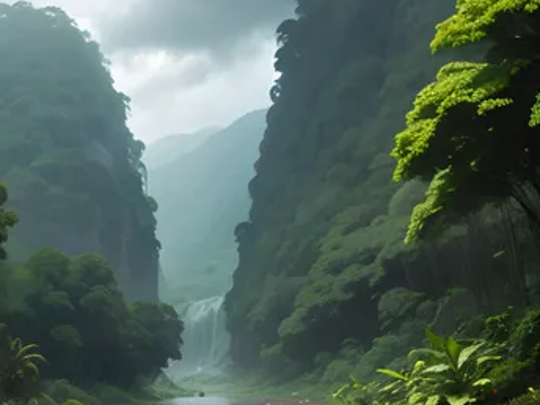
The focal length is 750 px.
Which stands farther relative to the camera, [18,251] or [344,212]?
[18,251]

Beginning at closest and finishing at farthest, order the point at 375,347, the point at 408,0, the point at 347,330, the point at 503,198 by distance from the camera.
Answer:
the point at 503,198 → the point at 375,347 → the point at 347,330 → the point at 408,0

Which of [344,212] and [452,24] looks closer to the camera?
[452,24]

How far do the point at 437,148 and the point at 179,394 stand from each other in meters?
55.3

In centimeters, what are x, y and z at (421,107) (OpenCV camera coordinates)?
(269, -168, 1308)

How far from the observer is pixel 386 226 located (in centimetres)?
4755

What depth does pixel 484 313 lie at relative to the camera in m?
25.9

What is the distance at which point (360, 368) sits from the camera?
41.6 meters

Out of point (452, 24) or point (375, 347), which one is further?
point (375, 347)

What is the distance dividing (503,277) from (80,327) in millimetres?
28249

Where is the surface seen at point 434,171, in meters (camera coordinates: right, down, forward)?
(3.28, -0.61, 14.76)

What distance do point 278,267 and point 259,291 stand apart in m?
5.09

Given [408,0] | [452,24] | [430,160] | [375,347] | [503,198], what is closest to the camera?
[452,24]

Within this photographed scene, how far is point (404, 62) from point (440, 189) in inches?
1924

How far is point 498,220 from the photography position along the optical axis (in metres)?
31.0

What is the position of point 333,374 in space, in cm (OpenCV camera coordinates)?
(408, 1088, 4775)

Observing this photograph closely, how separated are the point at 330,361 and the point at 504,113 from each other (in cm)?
4064

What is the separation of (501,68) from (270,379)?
2201 inches

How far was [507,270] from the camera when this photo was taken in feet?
97.6

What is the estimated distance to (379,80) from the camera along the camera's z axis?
7070 centimetres

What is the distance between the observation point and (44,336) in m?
45.9

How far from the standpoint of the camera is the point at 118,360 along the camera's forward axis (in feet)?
167

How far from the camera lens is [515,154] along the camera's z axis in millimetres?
14117
